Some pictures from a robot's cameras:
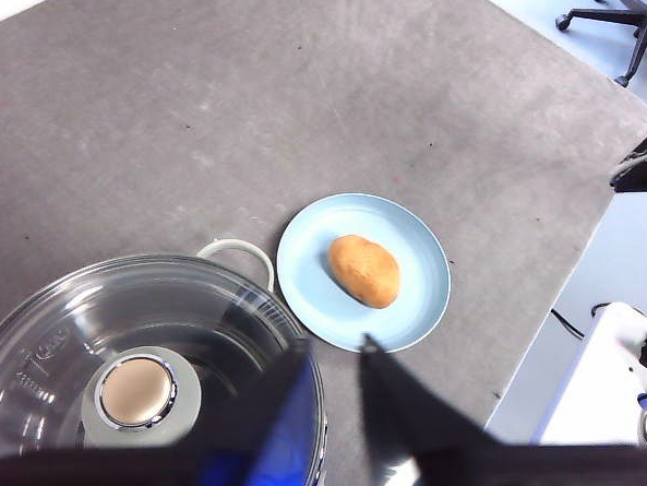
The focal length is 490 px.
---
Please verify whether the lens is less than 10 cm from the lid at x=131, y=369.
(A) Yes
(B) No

(B) No

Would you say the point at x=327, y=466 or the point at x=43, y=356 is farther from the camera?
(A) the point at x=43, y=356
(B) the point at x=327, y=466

(B) the point at x=327, y=466

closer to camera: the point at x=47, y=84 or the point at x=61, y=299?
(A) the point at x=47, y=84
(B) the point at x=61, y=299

(B) the point at x=61, y=299

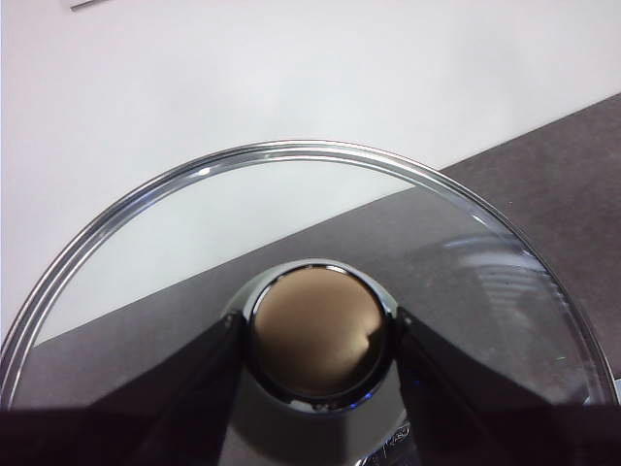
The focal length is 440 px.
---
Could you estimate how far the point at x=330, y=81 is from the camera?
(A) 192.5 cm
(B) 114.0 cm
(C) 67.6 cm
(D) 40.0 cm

(C) 67.6 cm

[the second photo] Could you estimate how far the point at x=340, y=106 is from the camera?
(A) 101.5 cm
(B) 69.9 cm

(B) 69.9 cm

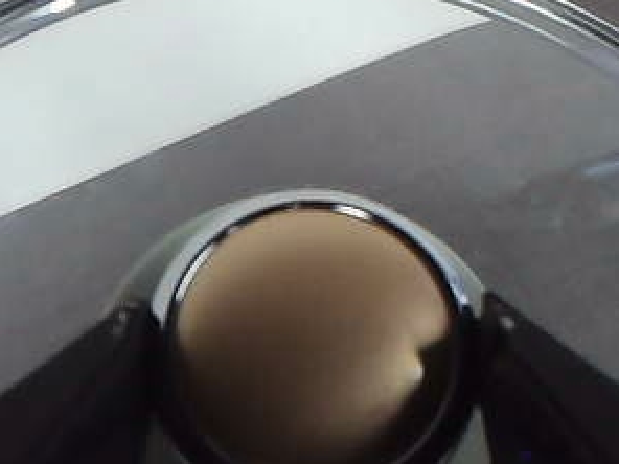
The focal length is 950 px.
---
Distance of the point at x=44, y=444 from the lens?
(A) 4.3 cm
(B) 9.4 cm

(B) 9.4 cm

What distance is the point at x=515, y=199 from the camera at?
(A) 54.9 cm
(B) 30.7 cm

(A) 54.9 cm

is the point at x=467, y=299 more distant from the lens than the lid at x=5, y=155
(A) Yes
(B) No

(B) No

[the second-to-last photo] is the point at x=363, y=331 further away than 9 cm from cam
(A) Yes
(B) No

(A) Yes

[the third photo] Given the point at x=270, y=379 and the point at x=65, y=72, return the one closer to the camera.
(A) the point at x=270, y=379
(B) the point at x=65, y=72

(A) the point at x=270, y=379

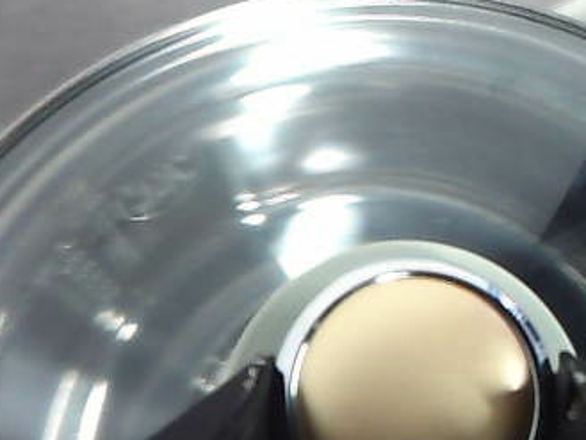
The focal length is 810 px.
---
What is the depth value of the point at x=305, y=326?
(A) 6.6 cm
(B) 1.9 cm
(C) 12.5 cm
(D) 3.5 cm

(C) 12.5 cm

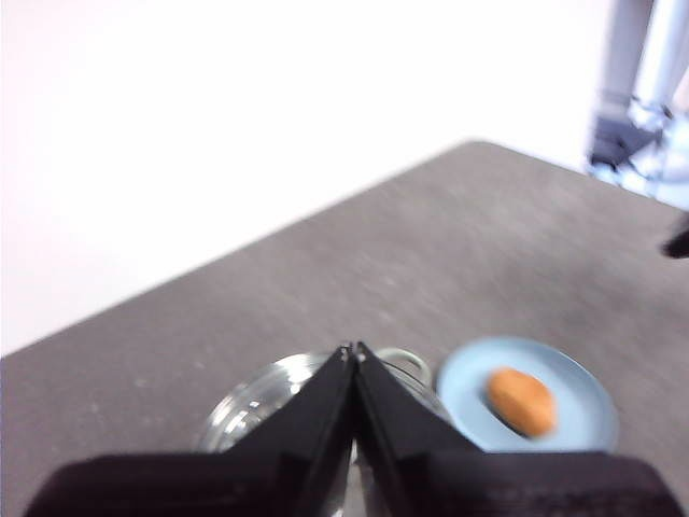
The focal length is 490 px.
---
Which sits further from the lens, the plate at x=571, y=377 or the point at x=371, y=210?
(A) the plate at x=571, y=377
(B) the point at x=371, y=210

(B) the point at x=371, y=210

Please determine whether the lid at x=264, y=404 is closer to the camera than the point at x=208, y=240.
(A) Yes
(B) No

(A) Yes

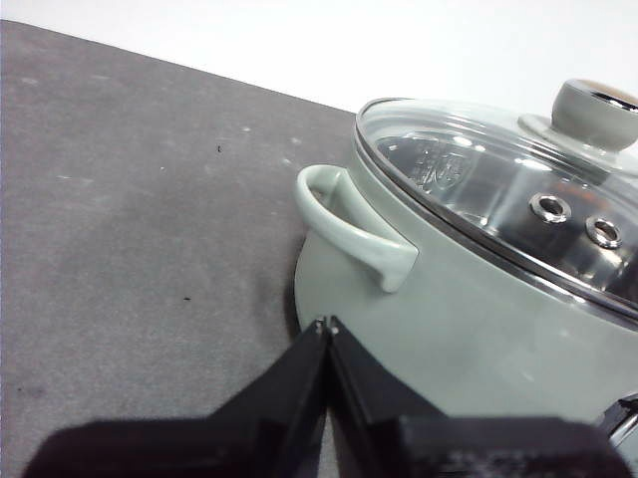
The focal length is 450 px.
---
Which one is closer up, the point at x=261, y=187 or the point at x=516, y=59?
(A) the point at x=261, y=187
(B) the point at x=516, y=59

(A) the point at x=261, y=187

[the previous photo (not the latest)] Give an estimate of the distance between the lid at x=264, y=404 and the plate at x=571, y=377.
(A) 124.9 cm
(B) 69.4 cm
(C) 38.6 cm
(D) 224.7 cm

(C) 38.6 cm

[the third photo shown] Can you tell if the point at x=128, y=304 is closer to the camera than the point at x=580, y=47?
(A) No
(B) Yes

(B) Yes

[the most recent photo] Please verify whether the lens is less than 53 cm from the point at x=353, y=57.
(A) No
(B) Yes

(A) No

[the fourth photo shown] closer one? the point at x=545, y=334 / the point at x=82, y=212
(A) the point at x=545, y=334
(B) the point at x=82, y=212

(A) the point at x=545, y=334

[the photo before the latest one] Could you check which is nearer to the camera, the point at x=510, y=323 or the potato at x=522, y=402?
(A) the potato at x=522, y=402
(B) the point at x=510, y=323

(A) the potato at x=522, y=402

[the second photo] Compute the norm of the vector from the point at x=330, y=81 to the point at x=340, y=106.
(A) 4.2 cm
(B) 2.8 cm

(A) 4.2 cm

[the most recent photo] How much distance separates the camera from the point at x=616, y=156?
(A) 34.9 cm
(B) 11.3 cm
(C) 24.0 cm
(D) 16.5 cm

(C) 24.0 cm

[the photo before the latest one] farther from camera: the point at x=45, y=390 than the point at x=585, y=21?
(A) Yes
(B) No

(B) No

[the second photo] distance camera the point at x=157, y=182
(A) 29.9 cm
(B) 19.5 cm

(B) 19.5 cm

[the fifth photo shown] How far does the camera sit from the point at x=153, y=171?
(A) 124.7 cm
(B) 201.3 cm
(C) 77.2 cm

(C) 77.2 cm

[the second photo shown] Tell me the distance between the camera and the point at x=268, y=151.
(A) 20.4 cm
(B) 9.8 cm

(A) 20.4 cm

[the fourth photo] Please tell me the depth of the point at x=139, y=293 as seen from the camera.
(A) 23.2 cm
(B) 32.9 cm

(A) 23.2 cm

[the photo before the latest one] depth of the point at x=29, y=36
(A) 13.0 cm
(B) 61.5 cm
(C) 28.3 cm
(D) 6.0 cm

(B) 61.5 cm

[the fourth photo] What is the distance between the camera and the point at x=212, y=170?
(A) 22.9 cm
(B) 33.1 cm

(A) 22.9 cm

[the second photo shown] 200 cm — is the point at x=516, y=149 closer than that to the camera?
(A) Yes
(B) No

(A) Yes

